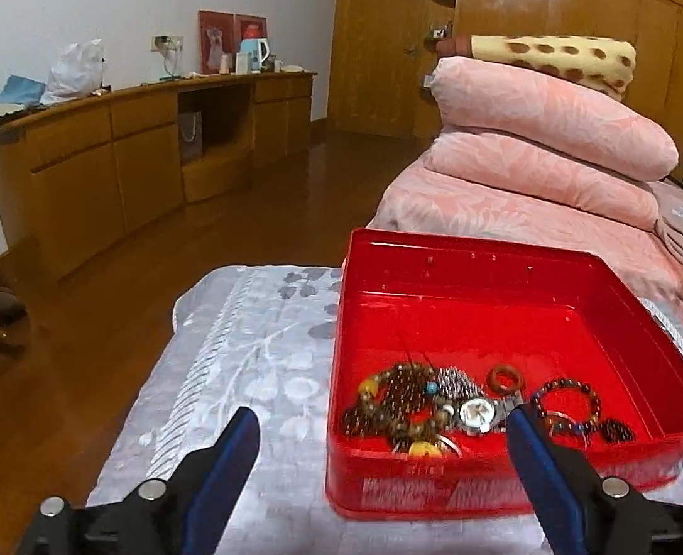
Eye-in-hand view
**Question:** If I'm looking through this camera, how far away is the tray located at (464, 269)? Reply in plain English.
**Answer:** Measured from the camera, the tray located at (464, 269) is 348 millimetres away.

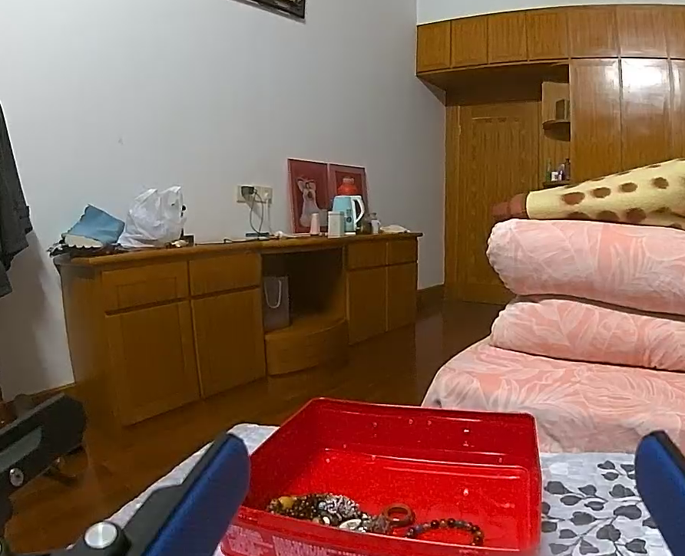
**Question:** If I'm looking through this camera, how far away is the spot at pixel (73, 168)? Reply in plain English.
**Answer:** Measured from the camera, the spot at pixel (73, 168) is 1740 millimetres away.

